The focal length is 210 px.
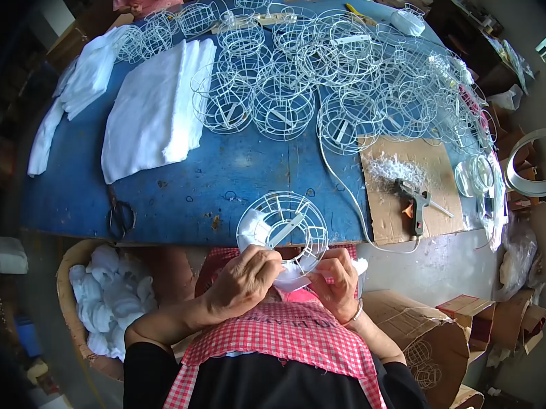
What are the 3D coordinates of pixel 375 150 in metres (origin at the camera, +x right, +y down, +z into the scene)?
(0.246, -0.133, 0.453)

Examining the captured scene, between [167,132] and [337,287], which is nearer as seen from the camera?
[337,287]

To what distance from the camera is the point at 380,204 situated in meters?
0.429

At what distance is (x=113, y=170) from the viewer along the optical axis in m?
0.405

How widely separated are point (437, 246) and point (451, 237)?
0.146 m

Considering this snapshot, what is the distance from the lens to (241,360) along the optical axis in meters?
0.184

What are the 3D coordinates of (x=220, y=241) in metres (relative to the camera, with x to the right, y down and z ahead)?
(-0.114, 0.079, 0.437)

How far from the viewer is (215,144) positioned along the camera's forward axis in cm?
46.9

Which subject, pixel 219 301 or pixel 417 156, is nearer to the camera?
pixel 219 301

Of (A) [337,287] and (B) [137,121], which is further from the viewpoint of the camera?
(B) [137,121]

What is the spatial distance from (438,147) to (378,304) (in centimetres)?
64.8

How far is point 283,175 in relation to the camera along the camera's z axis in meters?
0.453

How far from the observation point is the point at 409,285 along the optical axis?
1000 millimetres

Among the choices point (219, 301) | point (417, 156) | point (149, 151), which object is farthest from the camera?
point (417, 156)

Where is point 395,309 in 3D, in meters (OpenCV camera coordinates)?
(0.464, 0.407, 0.634)

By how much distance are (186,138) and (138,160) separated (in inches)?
4.89

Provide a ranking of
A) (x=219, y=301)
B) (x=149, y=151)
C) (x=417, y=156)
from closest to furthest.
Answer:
1. (x=219, y=301)
2. (x=149, y=151)
3. (x=417, y=156)

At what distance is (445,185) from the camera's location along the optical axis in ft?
1.409

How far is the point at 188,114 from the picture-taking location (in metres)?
0.441

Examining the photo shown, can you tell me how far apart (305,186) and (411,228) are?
0.881ft

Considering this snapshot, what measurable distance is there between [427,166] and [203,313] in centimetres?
59.5

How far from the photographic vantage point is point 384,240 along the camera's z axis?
0.408 meters

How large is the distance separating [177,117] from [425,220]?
63.9cm
